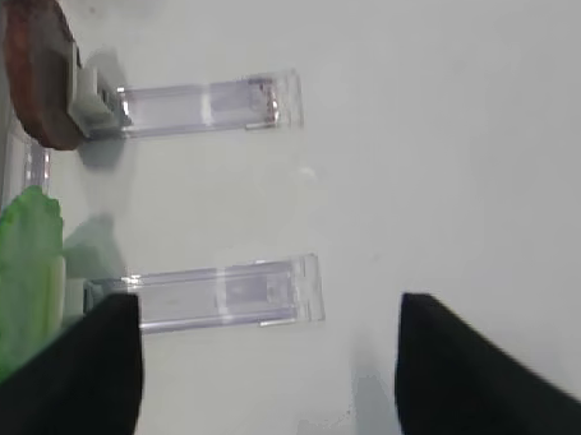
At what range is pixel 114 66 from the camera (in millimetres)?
416

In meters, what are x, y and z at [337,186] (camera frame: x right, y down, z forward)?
(0.029, -0.019, 0.385)

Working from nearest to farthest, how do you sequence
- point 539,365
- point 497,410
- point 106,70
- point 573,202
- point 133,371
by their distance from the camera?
point 497,410 → point 133,371 → point 539,365 → point 573,202 → point 106,70

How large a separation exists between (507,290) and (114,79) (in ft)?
0.92

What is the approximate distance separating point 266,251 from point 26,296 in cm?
13.8

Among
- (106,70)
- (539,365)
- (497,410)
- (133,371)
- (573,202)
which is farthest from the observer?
(106,70)

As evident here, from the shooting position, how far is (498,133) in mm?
394

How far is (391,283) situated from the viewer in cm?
36.5

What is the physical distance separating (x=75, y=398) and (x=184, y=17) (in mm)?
379

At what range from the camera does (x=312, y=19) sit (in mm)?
423

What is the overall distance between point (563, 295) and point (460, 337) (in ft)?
0.96

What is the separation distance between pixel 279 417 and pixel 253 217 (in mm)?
116

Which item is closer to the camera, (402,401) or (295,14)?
(402,401)

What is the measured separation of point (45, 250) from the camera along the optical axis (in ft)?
1.04

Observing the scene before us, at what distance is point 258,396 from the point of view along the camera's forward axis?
347 millimetres

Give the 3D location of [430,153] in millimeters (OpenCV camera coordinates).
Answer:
(87, -40, 391)

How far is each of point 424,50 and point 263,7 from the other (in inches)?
4.45

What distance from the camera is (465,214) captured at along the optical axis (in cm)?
37.8

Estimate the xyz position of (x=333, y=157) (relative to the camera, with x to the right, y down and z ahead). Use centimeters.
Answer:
(2.7, -3.8, 39.1)

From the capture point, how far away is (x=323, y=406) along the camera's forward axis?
344 millimetres

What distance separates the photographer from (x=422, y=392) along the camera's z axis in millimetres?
110

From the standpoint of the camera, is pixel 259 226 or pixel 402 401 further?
pixel 259 226
